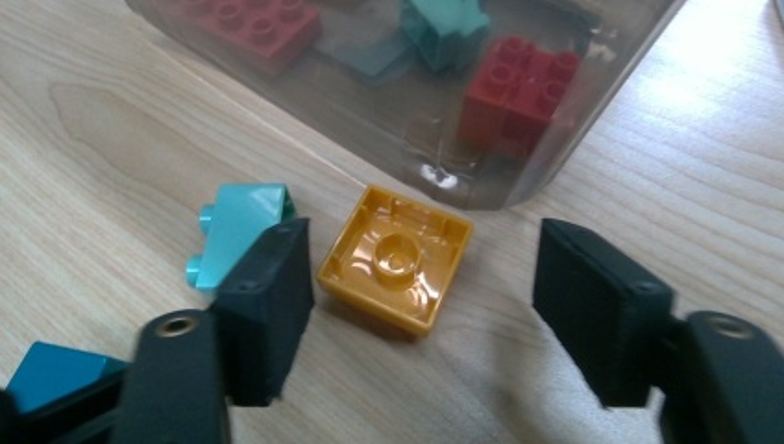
To fit around the orange block, the fingers should spread 1.2 inches.
